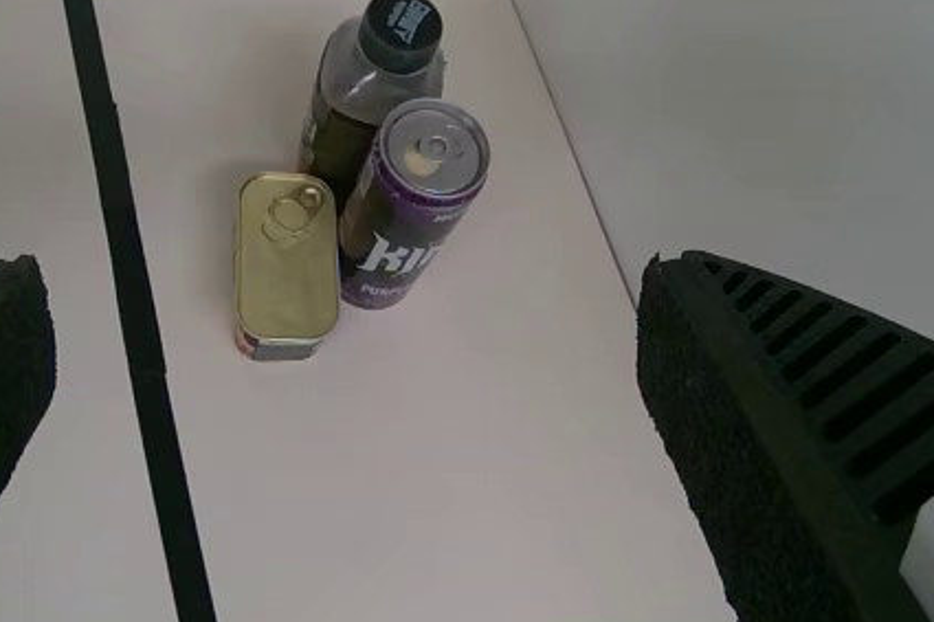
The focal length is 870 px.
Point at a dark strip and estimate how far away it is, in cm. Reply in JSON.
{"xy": [102, 113], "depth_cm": 54.1}
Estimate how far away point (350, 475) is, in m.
0.484
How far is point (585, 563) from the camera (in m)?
0.496
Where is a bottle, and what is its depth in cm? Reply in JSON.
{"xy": [385, 60], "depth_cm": 42.2}
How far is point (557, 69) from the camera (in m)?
0.628
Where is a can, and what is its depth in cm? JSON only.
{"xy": [429, 163], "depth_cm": 40.8}
